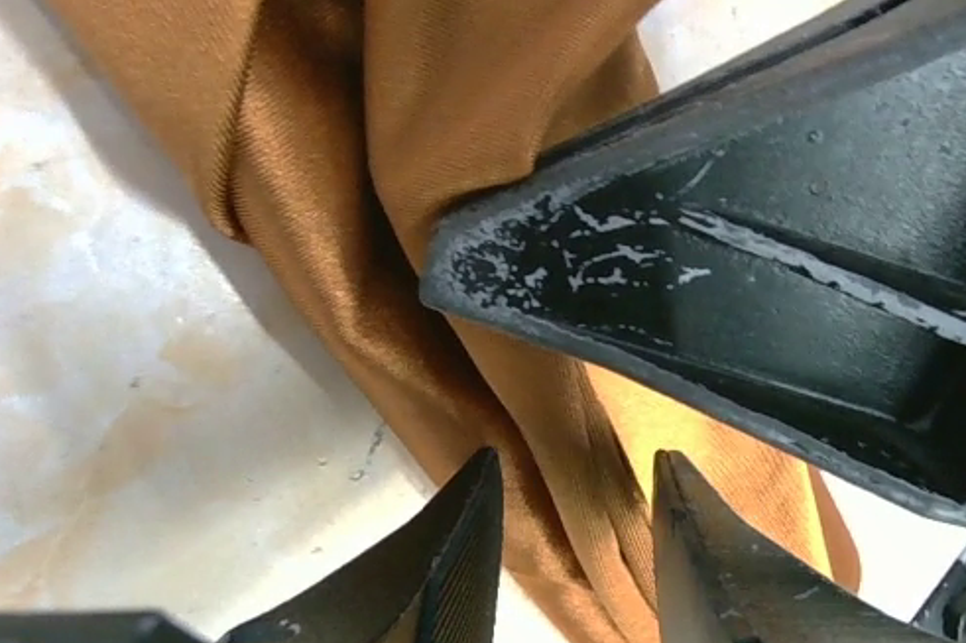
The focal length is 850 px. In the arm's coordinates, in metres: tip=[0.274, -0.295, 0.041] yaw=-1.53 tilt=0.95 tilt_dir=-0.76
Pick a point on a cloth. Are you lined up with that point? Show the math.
Cloth: pixel (359, 42)
Where the gripper would land if lowered straight down: (559, 464)
Offset right in the picture ≈ -0.028 m
Offset up in the picture ≈ 0.070 m
Picture right, in the arm's axes = (cos(yaw), sin(yaw)) = (cos(-1.53), sin(-1.53)) = (0.041, -0.999)
Picture up, in the arm's axes = (-sin(yaw), cos(yaw)) = (0.999, 0.041)
Move = offset right × picture right + offset up × picture up = -0.028 × (0.041, -0.999) + 0.070 × (0.999, 0.041) = (0.069, 0.031) m
Target = tip + move = (0.274, -0.295) + (0.069, 0.031) = (0.343, -0.264) m
Length of the move = √(0.069² + 0.031²) = 0.076 m
Lined up (within 0.02 m)? 0.076 ≥ 0.02, so no
